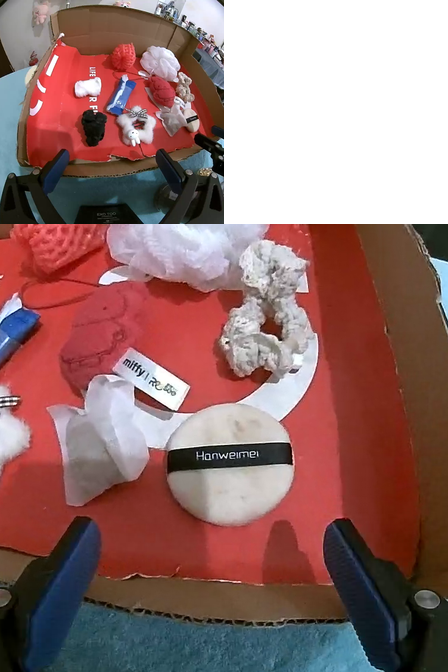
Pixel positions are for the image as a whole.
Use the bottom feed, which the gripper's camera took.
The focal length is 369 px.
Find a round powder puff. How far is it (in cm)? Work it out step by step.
Position in the image: (232, 465)
Edges: (167, 465), (292, 465)
Size in pixels = 292 − 167 = 125 px
Physical size ≈ 5.2 cm
Depth = focal length × physical size ÷ size in pixels = 369 × 5.2 ÷ 125 = 15.4 cm
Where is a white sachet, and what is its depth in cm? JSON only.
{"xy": [104, 438], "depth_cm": 14.7}
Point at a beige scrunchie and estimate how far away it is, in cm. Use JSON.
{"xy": [268, 319], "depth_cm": 18.7}
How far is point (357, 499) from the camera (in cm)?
15.0
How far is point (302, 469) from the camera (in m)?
0.16
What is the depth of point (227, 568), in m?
0.14
